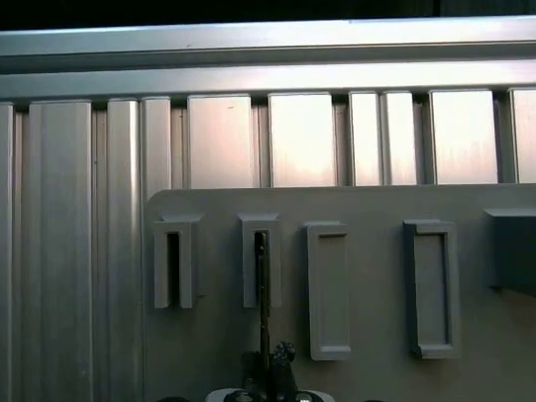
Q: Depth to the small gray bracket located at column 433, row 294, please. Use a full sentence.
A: The camera sees the small gray bracket located at column 433, row 294 at a depth of 17.2 cm.
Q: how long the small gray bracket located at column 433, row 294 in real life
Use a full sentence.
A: The real-world length of the small gray bracket located at column 433, row 294 comes to approximately 5.9 cm.
